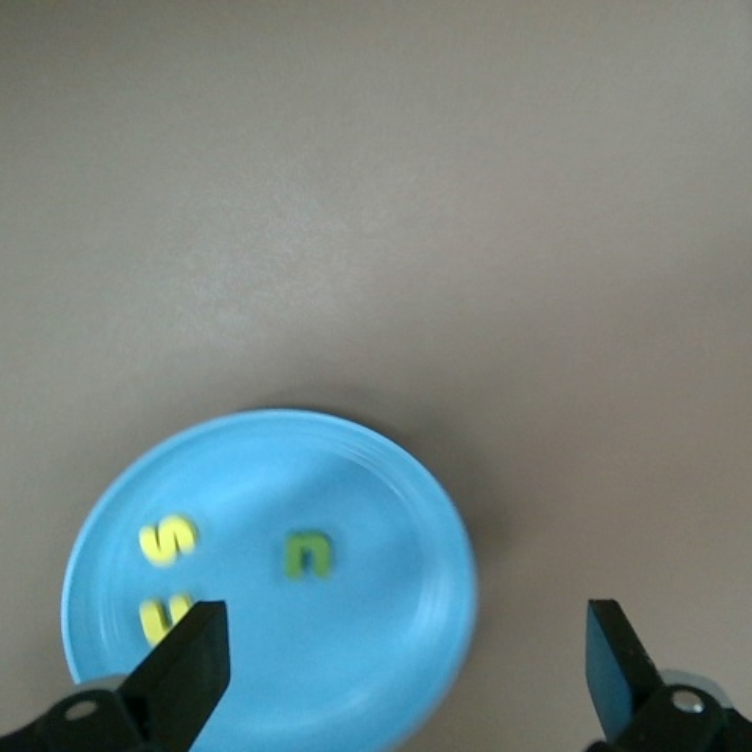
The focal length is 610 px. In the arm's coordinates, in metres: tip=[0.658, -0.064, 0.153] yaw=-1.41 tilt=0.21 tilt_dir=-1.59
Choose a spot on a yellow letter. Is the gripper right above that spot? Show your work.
Yellow letter: pixel (166, 539)
Spot straight below the gripper: (368, 468)
Error right in the picture ≈ -0.101 m
Error up in the picture ≈ -0.029 m
Picture right, in the arm's axes = (cos(yaw), sin(yaw)) = (cos(-1.41), sin(-1.41)) = (0.160, -0.987)
Picture up, in the arm's axes = (-sin(yaw), cos(yaw)) = (0.987, 0.160)
Move = error right × picture right + error up × picture up = -0.101 × (0.160, -0.987) + (-0.029) × (0.987, 0.160) = (-0.045, 0.095) m
Target = tip + move = (0.658, -0.064) + (-0.045, 0.095) = (0.613, 0.031) m
Distance to move = √((-0.045)² + 0.095²) = 0.105 m
Lined up (within 0.02 m)? 0.105 ≥ 0.02, so no
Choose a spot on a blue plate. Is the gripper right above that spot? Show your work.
Blue plate: pixel (292, 516)
Spot straight below the gripper: (368, 468)
Error right in the picture ≈ -0.040 m
Error up in the picture ≈ -0.024 m
Picture right, in the arm's axes = (cos(yaw), sin(yaw)) = (cos(-1.41), sin(-1.41)) = (0.160, -0.987)
Picture up, in the arm's axes = (-sin(yaw), cos(yaw)) = (0.987, 0.160)
Move = error right × picture right + error up × picture up = -0.040 × (0.160, -0.987) + (-0.024) × (0.987, 0.160) = (-0.030, 0.036) m
Target = tip + move = (0.658, -0.064) + (-0.030, 0.036) = (0.628, -0.028) m
Distance to move = √((-0.030)² + 0.036²) = 0.047 m
Lined up (within 0.02 m)? 0.047 ≥ 0.02, so no
